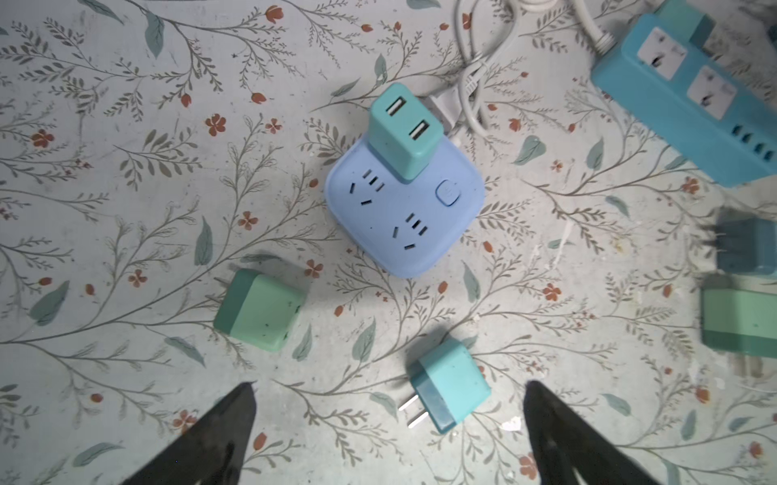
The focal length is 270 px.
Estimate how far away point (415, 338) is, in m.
0.211
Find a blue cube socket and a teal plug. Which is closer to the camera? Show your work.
Blue cube socket: at (451, 388), depth ≈ 18.3 cm
Teal plug: at (406, 130), depth ≈ 15.1 cm
Depths: 15.1 < 18.3
Closer to the camera: teal plug
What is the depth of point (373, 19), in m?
0.242
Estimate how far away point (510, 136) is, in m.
0.238
